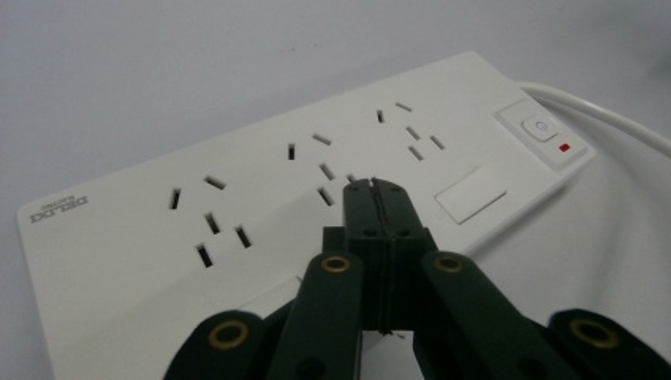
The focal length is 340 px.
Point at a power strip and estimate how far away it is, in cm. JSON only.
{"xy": [171, 239], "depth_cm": 10.5}
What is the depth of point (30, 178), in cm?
13.5
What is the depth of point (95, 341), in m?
0.087
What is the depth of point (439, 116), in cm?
15.5
